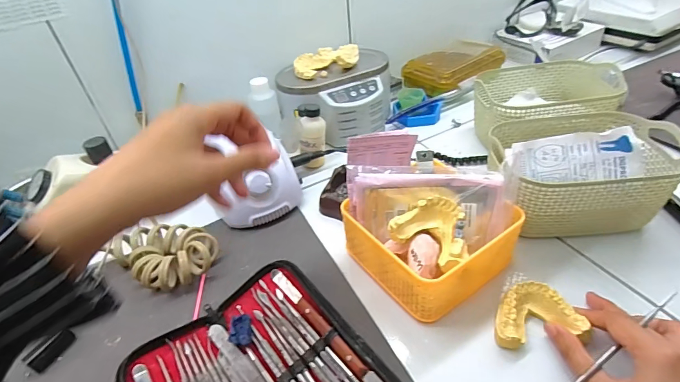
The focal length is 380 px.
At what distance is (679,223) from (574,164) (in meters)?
0.148

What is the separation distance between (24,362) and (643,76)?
90.3 cm

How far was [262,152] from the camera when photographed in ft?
0.884

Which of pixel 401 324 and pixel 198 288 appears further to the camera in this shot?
pixel 198 288

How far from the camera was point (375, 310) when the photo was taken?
0.364 m

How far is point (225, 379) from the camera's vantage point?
0.311 metres

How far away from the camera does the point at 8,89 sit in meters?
0.480

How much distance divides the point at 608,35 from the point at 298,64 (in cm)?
59.4

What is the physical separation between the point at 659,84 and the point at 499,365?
0.564 meters

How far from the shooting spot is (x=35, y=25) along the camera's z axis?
0.428m

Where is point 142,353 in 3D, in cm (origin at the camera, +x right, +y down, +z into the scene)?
(-16.9, 13.9, 32.2)

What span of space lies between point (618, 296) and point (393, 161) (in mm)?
238

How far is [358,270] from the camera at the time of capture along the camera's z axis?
15.69 inches

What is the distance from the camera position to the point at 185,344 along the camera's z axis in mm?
334

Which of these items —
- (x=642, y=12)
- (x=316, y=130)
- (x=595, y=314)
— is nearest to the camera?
(x=595, y=314)

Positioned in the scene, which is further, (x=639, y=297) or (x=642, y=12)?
(x=642, y=12)

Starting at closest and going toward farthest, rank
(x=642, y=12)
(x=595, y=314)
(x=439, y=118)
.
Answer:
(x=595, y=314), (x=439, y=118), (x=642, y=12)

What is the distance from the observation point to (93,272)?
1.321ft

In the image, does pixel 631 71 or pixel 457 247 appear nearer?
pixel 457 247

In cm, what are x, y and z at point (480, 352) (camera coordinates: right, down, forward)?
(11.8, 13.6, 32.2)

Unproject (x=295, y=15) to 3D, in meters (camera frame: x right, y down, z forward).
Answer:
(-0.085, -0.331, 0.713)

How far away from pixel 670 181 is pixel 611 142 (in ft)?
0.213

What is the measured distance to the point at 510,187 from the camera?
13.88 inches
